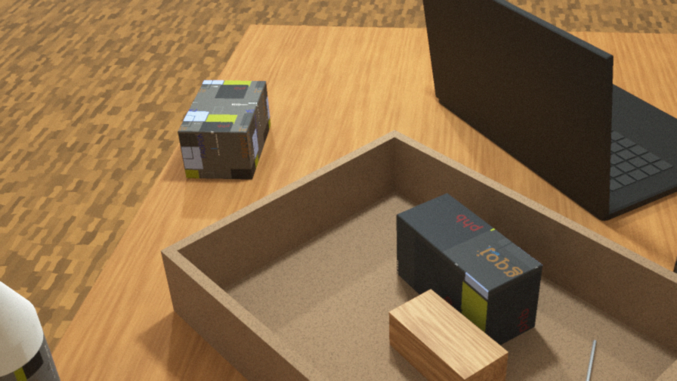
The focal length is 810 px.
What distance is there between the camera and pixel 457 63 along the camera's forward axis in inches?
39.25

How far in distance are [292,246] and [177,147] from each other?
26.8 cm

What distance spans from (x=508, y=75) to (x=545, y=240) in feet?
0.713

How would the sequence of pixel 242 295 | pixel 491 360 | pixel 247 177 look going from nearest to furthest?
pixel 491 360, pixel 242 295, pixel 247 177

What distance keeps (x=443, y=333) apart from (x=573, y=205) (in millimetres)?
290

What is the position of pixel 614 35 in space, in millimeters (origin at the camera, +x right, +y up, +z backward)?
(424, 238, -1244)

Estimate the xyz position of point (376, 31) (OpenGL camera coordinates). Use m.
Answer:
(0.061, 0.255, -1.297)

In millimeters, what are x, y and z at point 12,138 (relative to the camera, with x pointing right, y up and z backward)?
(-1094, 174, -2718)

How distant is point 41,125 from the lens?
9.124ft

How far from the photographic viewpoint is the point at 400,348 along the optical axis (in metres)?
0.717

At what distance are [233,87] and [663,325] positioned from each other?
0.576 meters

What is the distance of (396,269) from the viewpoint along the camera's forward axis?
815 mm

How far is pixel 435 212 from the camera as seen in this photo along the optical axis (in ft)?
2.509

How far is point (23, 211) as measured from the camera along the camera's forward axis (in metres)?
2.370

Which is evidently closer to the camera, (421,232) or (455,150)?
(421,232)

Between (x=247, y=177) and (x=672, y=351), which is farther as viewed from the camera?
(x=247, y=177)

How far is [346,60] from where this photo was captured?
1217 mm

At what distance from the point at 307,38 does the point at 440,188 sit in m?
0.511

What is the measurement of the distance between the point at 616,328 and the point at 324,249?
0.971ft

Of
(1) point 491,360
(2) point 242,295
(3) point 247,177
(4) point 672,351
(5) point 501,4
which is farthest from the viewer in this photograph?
(3) point 247,177

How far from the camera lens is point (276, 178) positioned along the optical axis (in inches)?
37.96

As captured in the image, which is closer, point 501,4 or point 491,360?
point 491,360

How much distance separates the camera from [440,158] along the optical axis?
2.778ft
